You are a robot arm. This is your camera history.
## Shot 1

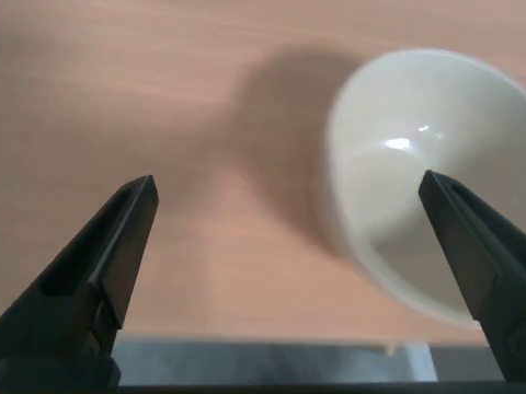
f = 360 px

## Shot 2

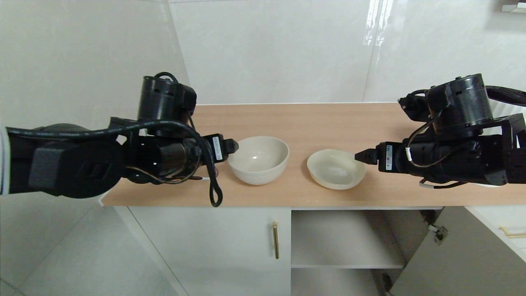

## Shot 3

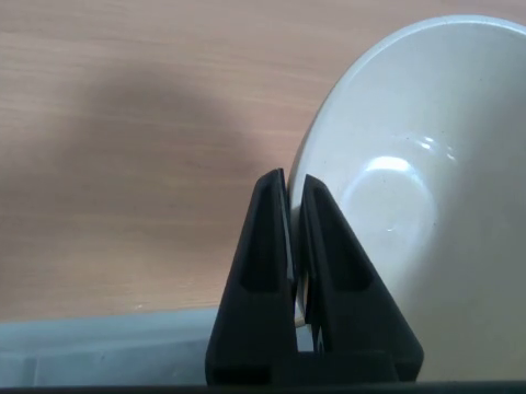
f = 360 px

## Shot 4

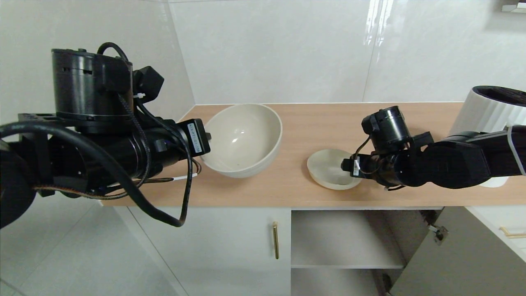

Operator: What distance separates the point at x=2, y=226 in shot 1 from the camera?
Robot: The point at x=2, y=226 in shot 1 appears at a camera distance of 171 millimeters.
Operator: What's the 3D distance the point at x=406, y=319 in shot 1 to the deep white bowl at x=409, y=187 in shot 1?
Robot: The point at x=406, y=319 in shot 1 and the deep white bowl at x=409, y=187 in shot 1 are 80 millimeters apart.
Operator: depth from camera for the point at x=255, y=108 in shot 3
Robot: The distance between the lens and the point at x=255, y=108 in shot 3 is 323 millimeters.
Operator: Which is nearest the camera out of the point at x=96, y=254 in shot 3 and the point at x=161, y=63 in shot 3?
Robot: Between the point at x=96, y=254 in shot 3 and the point at x=161, y=63 in shot 3, the one closer to the camera is the point at x=96, y=254 in shot 3.
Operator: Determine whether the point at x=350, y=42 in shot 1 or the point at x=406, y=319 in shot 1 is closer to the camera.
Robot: Looking at the point at x=350, y=42 in shot 1 and the point at x=406, y=319 in shot 1, the camera sits closer to the point at x=406, y=319 in shot 1.
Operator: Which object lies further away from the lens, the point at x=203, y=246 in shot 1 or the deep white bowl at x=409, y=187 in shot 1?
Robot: In terms of distance to the camera, between the point at x=203, y=246 in shot 1 and the deep white bowl at x=409, y=187 in shot 1 the larger belongs to the deep white bowl at x=409, y=187 in shot 1.
